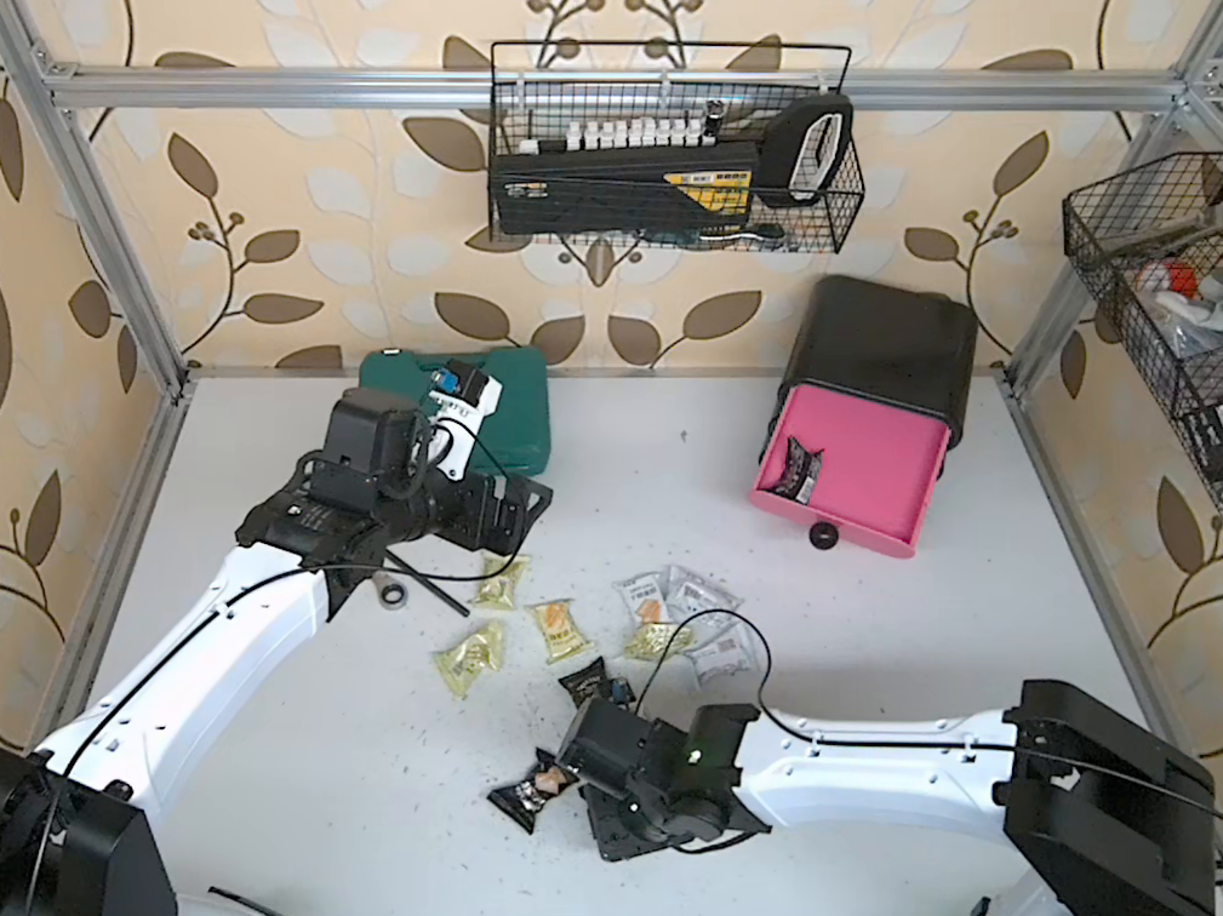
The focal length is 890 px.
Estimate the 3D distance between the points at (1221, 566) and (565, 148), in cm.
78.9
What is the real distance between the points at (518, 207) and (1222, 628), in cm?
83.1
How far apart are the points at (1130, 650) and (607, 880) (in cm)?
66.5
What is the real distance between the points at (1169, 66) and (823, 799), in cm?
87.0
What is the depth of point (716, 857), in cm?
83.8
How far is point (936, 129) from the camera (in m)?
0.98
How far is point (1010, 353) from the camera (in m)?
1.24
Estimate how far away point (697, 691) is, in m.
0.93
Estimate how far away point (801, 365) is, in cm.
100.9
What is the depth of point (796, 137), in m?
0.86
